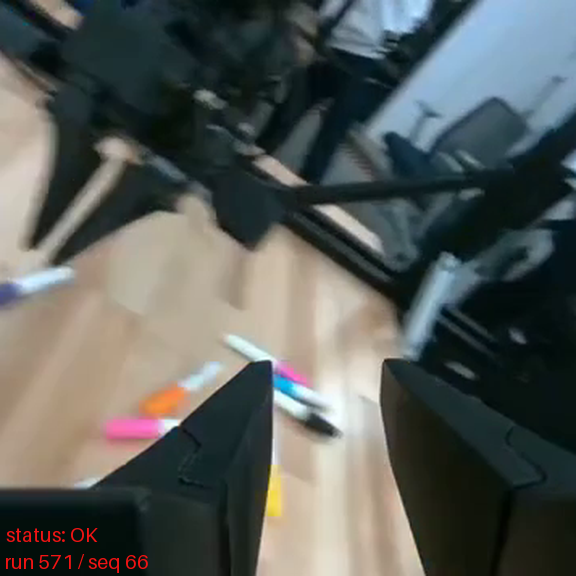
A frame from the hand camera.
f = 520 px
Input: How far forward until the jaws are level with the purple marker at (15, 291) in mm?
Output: 223 mm
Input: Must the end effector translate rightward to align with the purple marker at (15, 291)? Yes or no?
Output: no
